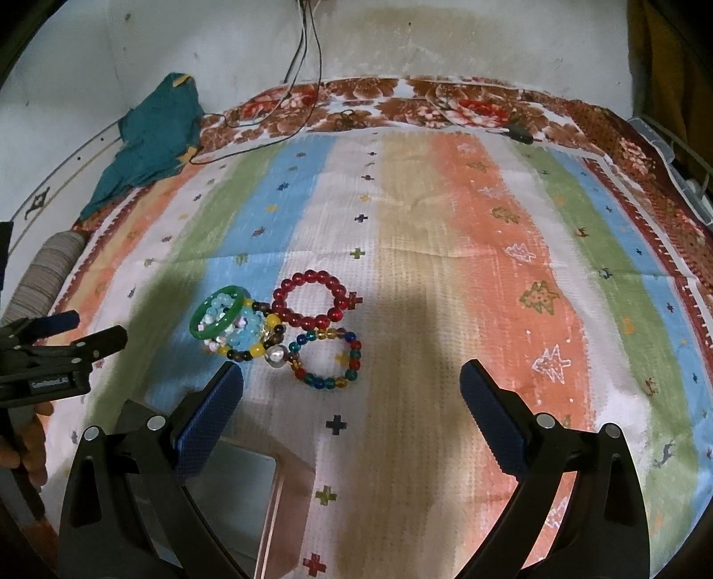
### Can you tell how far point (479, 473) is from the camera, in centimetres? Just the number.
15

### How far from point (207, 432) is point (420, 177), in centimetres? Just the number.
42

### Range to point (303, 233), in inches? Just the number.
13

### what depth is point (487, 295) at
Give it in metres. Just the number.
0.24

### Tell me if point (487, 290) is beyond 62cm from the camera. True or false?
False

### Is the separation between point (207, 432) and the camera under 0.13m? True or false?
True

